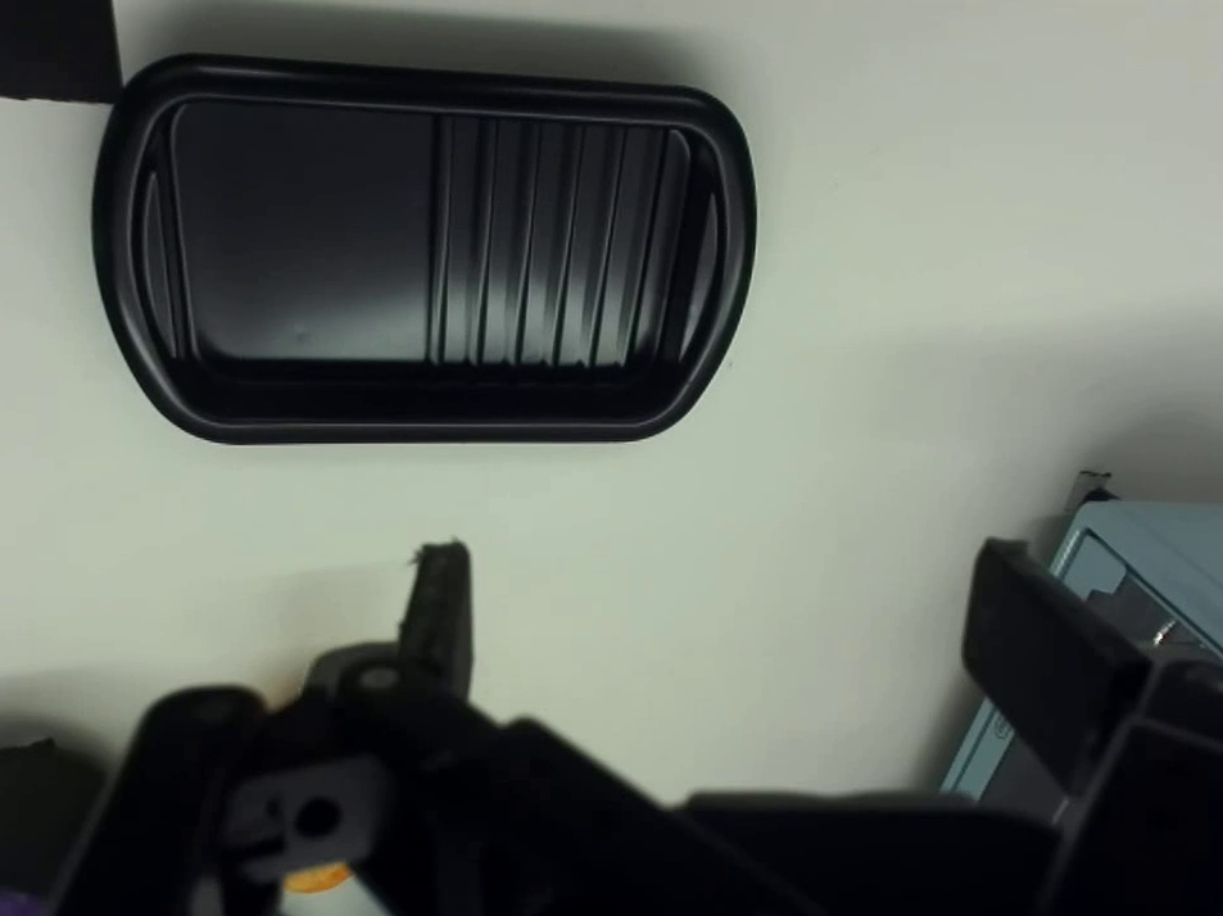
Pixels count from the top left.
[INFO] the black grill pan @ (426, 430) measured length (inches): 10
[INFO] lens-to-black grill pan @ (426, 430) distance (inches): 16
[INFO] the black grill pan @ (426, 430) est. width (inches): 6
